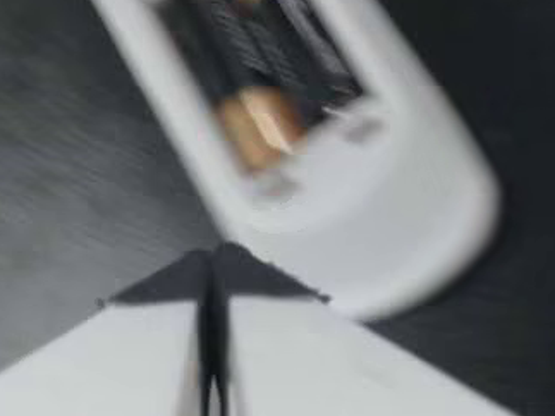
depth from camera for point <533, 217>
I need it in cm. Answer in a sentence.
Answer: It's roughly 22.4 centimetres from the lens.
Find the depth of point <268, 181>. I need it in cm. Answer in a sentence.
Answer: It's 22.1 centimetres away.
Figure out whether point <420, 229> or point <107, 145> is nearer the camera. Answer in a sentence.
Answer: Point <420, 229> is in front.
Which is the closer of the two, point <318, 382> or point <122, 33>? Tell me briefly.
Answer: Point <318, 382>, it seems.
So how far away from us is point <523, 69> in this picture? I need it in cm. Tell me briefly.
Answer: About 22.9 centimetres from the camera.
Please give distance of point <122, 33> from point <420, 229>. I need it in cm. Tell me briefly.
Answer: Looks like 9.1 centimetres.
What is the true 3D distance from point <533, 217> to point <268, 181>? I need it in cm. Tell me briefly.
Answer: 5.3 centimetres or so.
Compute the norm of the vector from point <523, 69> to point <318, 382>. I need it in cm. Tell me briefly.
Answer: Straight line: 16.4 centimetres.
